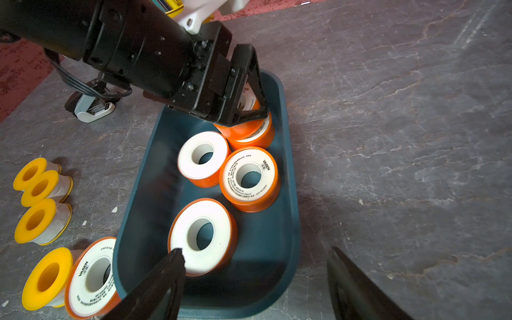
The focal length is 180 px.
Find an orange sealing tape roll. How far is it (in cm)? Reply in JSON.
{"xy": [253, 198], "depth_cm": 19.4}
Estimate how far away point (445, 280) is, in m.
0.152
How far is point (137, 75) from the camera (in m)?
0.127
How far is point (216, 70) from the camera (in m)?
0.138
